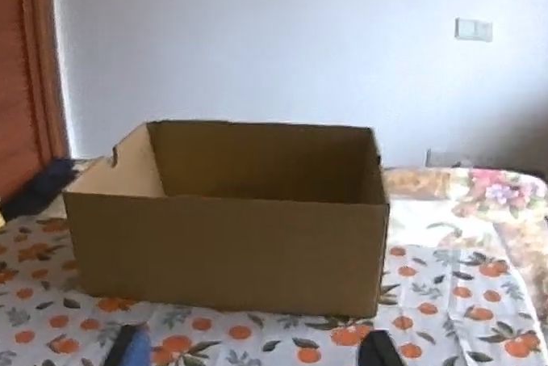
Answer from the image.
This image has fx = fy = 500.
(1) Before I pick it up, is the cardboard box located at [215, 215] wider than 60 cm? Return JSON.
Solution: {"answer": false}
